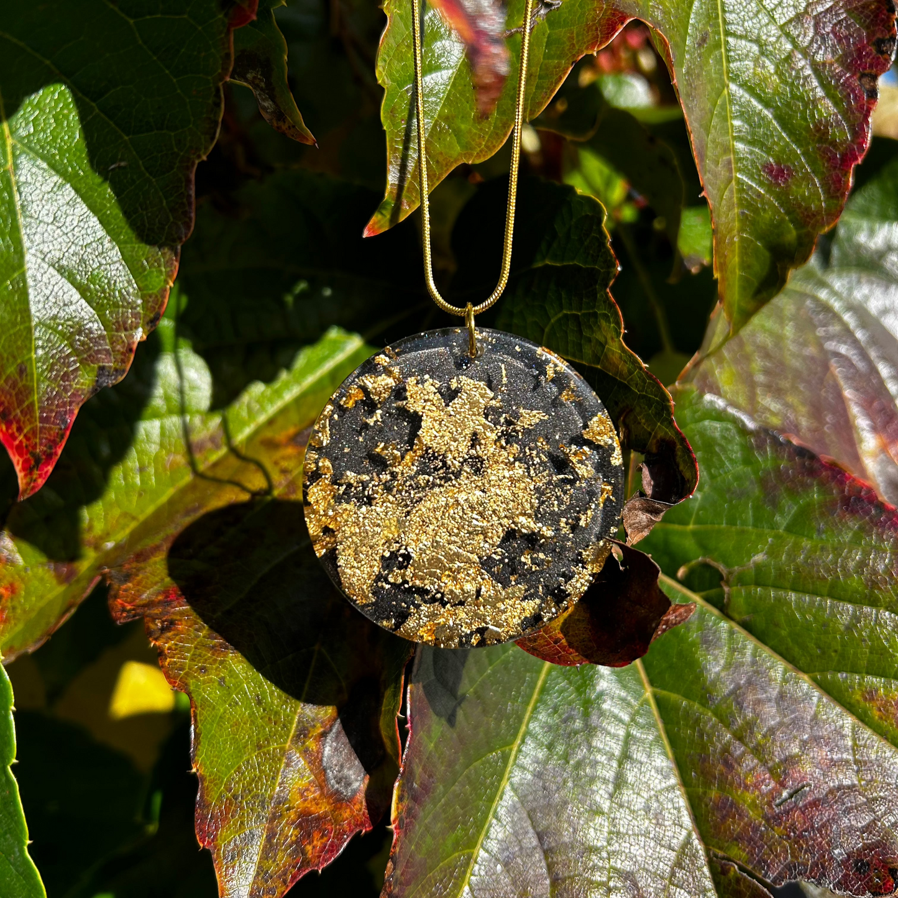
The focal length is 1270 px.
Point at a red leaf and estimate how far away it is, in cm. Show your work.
Location: (611, 617)
Endpoints: (542, 658), (659, 588)
Span in the image = √((659 - 542)² + (658 - 588)²) = 136 px
Real span ≈ 1.8 cm
Distance = focal length × real span / span in the image = 1270 × 1.8 / 136 = 16.8 cm
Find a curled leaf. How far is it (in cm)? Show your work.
Location: (574, 314)
Endpoints: (490, 184), (690, 494)
Span in the image = √((690 - 490)² + (494 - 184)²) = 369 px
Real span ≈ 4.9 cm
Distance = focal length × real span / span in the image = 1270 × 4.9 / 369 = 16.9 cm
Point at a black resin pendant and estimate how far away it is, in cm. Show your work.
Location: (464, 486)
Endpoints: (324, 562), (604, 411)
Span in the image = √((604 - 324)² + (562 - 411)²) = 318 px
Real span ≈ 4.1 cm
Distance = focal length × real span / span in the image = 1270 × 4.1 / 318 = 16.4 cm
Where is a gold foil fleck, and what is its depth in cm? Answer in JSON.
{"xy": [603, 435], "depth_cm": 16.1}
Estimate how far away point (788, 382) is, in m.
0.20
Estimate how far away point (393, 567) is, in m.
0.16
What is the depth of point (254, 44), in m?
0.15
